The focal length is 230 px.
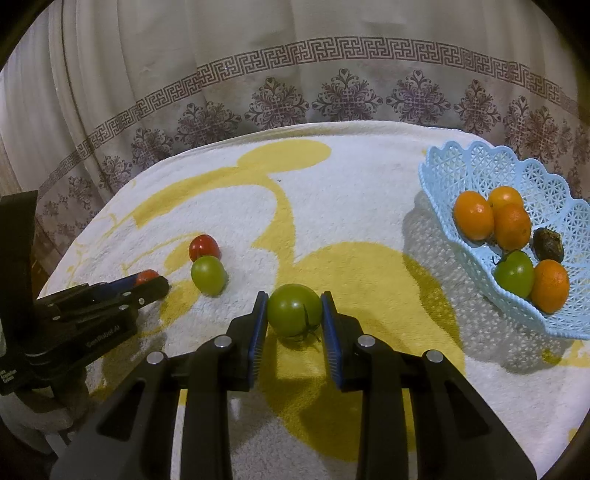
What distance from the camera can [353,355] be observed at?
72mm

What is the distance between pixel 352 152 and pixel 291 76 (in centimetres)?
24.0

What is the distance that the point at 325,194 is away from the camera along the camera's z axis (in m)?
0.235

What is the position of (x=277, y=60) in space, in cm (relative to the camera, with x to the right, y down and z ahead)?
(-3.2, -36.5, 34.9)

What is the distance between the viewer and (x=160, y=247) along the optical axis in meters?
0.232

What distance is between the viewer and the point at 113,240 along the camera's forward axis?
0.855 ft

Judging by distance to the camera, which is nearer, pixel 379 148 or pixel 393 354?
pixel 393 354

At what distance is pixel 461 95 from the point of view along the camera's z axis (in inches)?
12.00

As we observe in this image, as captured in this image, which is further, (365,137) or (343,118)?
(343,118)

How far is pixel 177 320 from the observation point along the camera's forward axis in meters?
0.160

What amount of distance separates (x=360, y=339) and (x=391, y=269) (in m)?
0.091

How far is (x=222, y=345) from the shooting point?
0.243 ft

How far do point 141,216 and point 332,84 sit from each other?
41.7 centimetres

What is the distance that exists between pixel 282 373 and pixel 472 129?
598mm

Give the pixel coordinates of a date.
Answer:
(548, 249)

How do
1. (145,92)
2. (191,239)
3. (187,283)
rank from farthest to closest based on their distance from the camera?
(145,92)
(191,239)
(187,283)

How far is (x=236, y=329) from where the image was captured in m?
0.088

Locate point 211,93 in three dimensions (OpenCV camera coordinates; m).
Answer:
(-0.173, -0.315, 0.386)
